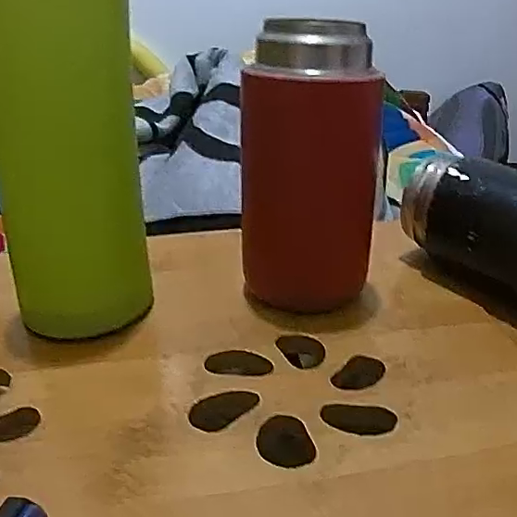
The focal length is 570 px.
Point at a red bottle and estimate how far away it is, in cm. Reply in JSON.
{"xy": [312, 91], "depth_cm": 20.1}
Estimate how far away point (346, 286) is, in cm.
25.9
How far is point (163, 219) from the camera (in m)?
0.433
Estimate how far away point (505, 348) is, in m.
0.243
